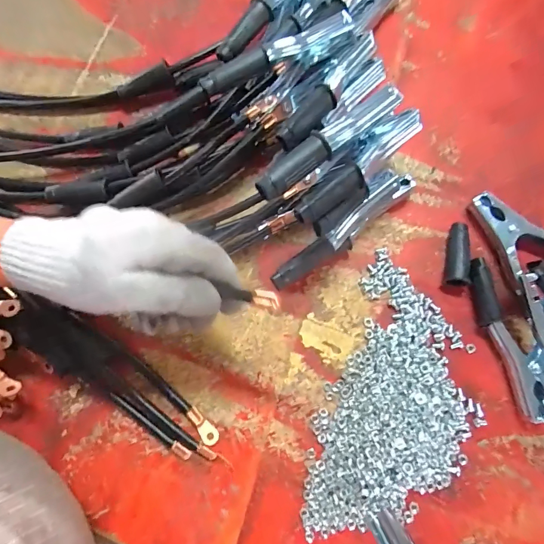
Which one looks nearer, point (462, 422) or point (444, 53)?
point (462, 422)

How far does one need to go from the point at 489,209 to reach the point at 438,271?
0.245 feet

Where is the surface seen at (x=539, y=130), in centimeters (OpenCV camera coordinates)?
(28.7, -15.2, 39.7)

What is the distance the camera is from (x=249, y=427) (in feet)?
1.10

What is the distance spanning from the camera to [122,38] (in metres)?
0.45

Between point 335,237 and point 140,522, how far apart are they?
30.1 centimetres

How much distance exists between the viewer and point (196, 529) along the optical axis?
31.6cm

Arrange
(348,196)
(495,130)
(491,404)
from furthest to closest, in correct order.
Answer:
1. (495,130)
2. (491,404)
3. (348,196)

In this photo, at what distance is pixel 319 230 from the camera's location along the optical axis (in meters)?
0.30

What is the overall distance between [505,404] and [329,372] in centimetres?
15.9

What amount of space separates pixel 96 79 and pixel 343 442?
47.7 centimetres

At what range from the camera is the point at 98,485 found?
332 mm

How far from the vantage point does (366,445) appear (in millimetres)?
316

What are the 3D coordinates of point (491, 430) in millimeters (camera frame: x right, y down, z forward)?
(195, 141, 327)

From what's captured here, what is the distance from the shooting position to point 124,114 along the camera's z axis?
1.397 feet

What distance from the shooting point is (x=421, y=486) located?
31.4cm

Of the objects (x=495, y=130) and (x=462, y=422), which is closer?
(x=462, y=422)

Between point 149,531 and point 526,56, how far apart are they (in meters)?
0.62

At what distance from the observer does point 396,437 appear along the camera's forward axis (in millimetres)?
312

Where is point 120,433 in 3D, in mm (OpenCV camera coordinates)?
(-139, 148, 340)

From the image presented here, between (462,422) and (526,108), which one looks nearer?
(462,422)

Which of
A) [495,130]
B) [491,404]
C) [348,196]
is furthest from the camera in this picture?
[495,130]

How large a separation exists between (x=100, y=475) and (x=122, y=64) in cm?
44.8
